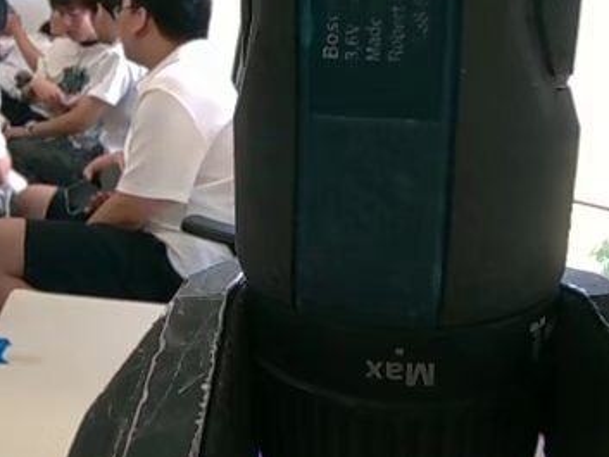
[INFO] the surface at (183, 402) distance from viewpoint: 7cm
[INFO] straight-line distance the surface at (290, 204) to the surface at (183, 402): 2cm
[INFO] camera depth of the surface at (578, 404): 8cm
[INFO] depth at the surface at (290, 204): 7cm
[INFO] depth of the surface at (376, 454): 8cm
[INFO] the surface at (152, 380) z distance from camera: 7cm
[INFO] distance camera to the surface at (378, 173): 7cm
